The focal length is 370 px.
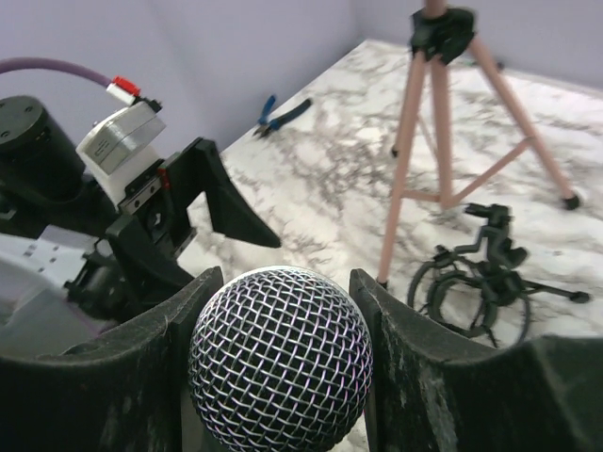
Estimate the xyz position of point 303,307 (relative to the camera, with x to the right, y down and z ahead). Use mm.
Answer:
(0, 20, 96)

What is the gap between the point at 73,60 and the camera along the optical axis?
632 millimetres

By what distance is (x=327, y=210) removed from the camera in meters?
0.64

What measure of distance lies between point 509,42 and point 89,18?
0.74 m

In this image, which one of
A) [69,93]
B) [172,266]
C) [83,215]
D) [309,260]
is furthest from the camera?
[69,93]

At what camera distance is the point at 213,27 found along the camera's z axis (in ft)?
2.43

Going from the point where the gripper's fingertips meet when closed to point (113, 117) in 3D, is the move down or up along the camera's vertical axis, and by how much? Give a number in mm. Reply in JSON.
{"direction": "up", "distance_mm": 93}

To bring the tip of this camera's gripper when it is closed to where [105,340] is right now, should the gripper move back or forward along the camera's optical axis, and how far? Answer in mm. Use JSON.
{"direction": "back", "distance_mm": 71}

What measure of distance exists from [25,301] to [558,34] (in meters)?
1.12

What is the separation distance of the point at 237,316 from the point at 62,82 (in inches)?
28.75

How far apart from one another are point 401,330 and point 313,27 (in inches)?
36.83

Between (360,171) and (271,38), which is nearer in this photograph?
(360,171)

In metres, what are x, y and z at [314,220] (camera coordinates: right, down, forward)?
(0.017, -0.013, 0.633)

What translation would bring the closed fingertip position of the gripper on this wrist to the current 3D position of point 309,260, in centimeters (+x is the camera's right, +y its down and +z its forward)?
(1.4, 3.1, 43.9)

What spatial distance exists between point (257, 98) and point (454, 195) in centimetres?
53.0

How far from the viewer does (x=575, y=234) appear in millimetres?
470

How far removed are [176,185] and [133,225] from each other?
7.0cm

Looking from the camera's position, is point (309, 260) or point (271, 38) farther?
point (271, 38)

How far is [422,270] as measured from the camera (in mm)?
330

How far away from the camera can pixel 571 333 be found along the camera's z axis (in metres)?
0.41

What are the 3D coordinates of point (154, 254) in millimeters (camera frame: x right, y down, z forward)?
(-110, 19, 271)

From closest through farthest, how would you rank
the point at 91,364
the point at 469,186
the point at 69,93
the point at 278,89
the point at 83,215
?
1. the point at 91,364
2. the point at 83,215
3. the point at 469,186
4. the point at 69,93
5. the point at 278,89

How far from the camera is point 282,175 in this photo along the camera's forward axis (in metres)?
0.73

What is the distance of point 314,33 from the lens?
0.88 metres

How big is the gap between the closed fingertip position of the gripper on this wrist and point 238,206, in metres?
0.22

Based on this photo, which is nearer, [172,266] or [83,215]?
[172,266]

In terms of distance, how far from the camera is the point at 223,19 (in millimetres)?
745
